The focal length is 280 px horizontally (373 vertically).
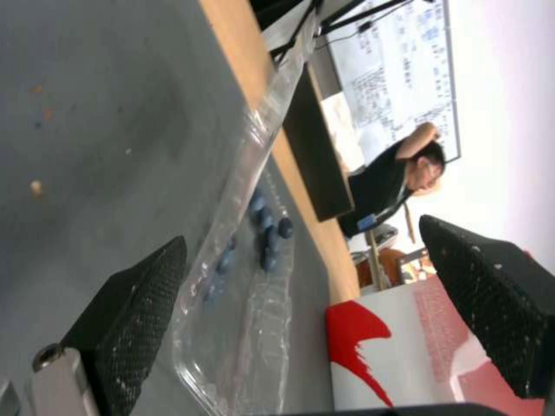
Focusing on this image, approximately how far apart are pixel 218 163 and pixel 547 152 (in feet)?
11.206

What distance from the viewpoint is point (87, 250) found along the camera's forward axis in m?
0.139

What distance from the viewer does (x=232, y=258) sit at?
0.838 ft

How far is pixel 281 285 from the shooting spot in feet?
1.112

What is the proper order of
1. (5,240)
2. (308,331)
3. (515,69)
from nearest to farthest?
(5,240) → (308,331) → (515,69)

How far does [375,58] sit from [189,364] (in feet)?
8.642

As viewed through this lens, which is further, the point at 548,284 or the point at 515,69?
the point at 515,69

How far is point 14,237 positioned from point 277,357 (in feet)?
0.757

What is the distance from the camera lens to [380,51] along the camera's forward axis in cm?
237.2

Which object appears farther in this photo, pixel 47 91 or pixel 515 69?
pixel 515 69

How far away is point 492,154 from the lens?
8.605 ft

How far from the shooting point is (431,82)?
8.100 ft

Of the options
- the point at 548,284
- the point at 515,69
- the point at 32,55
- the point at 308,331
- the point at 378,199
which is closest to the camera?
the point at 548,284

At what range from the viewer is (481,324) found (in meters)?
0.084

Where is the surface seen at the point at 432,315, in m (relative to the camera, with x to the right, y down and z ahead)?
(0.211, 0.104, 0.377)

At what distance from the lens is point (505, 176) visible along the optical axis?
2685mm

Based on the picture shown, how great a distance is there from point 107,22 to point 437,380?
0.429 m

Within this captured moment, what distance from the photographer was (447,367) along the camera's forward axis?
1.117 feet

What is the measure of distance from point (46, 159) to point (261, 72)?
16.19 inches

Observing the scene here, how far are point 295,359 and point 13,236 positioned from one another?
0.278 meters

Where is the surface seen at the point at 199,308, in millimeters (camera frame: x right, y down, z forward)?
(-56, 52, 202)

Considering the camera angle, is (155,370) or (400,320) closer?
(155,370)

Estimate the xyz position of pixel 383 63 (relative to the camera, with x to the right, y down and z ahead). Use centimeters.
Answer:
(92.3, -98.3, 242.0)
